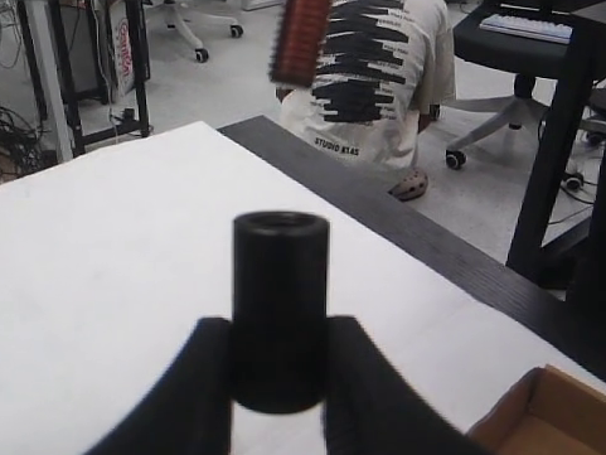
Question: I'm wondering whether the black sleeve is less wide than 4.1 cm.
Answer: yes

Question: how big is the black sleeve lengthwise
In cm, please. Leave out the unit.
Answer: 3.6

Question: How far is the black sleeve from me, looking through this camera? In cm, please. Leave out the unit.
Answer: 10.9

